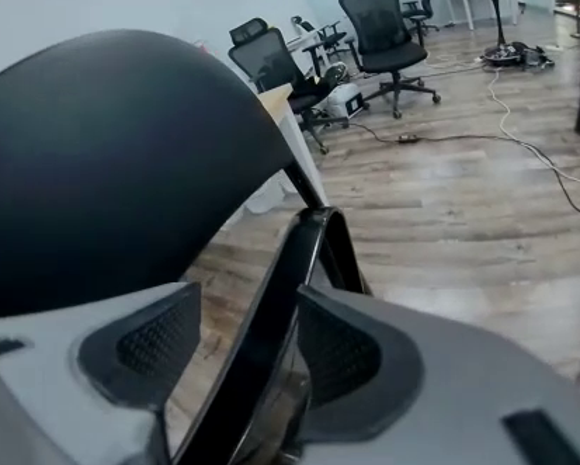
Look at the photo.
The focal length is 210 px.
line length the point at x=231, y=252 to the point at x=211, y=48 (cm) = 148.4
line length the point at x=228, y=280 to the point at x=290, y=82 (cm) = 170.3
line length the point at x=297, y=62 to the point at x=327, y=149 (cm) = 225.7
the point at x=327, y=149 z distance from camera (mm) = 1598
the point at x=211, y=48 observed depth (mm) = 1105
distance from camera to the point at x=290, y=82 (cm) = 160.8
